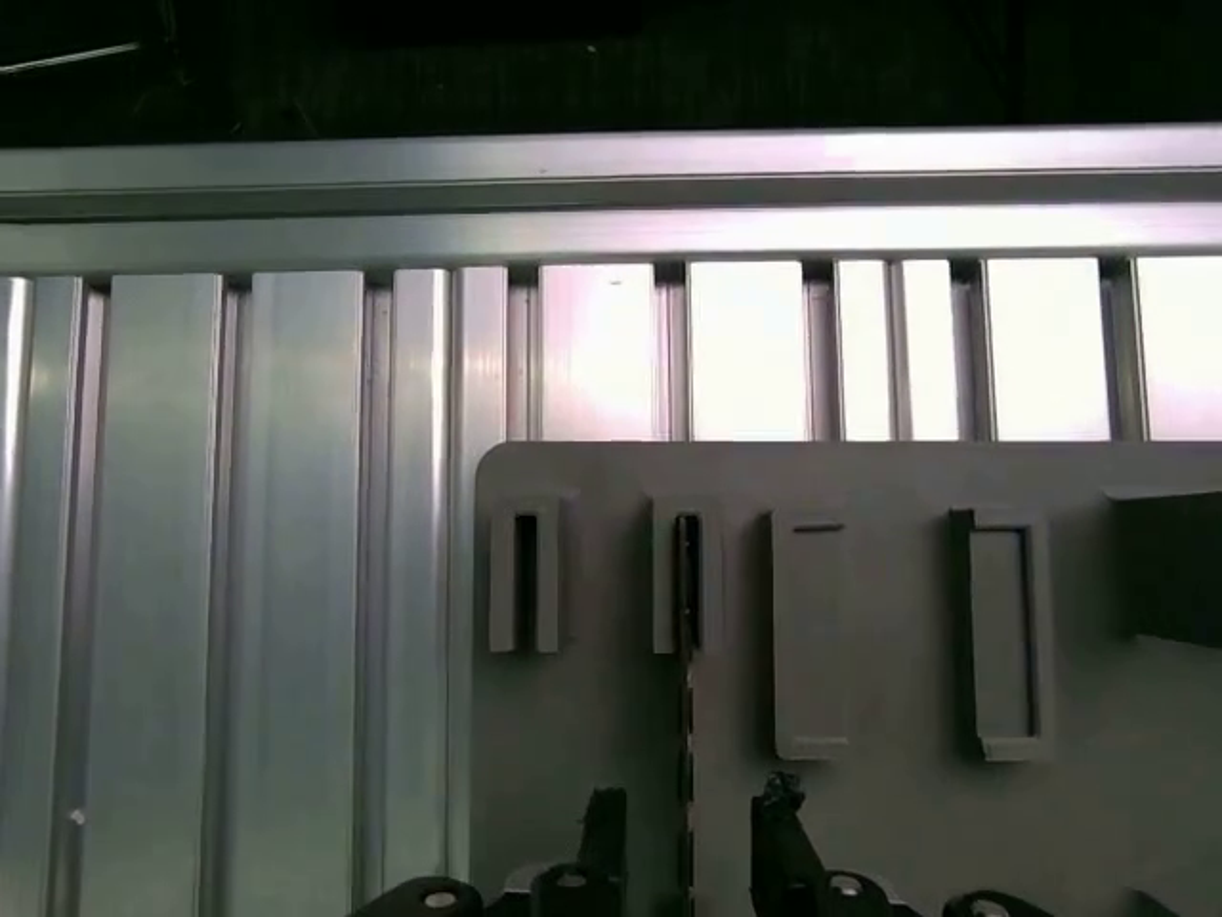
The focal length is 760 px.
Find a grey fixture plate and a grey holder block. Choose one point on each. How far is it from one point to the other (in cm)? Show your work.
Grey fixture plate: at (940, 663), depth: about 18.7 cm
Grey holder block: at (1007, 621), depth: about 17.8 cm
Gap in the image plane: about 1.7 cm
Depth gap = 18.7 - 17.8 = 0.9 cm
Distance = sqrt(gap in the image plane^2 + depth gap^2) = sqrt(1.7^2 + 0.9^2) = 1.9 cm
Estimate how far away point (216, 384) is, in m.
0.20
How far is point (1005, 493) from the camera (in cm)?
19.0
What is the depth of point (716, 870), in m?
0.18
